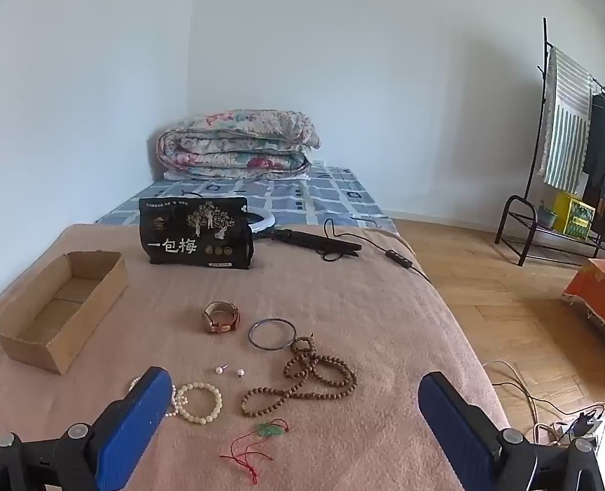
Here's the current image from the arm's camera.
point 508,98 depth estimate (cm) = 157
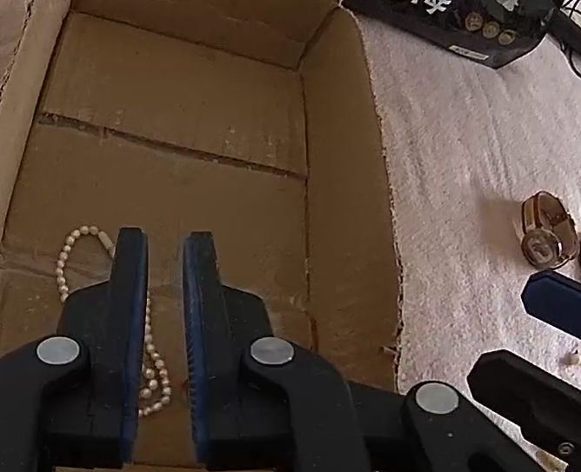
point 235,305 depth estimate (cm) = 10
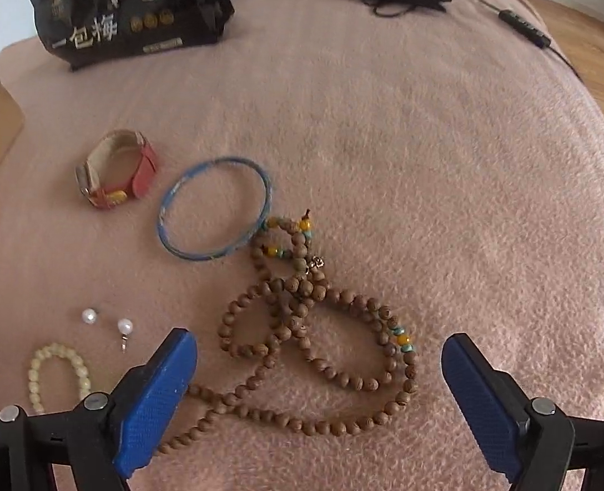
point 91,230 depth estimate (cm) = 20
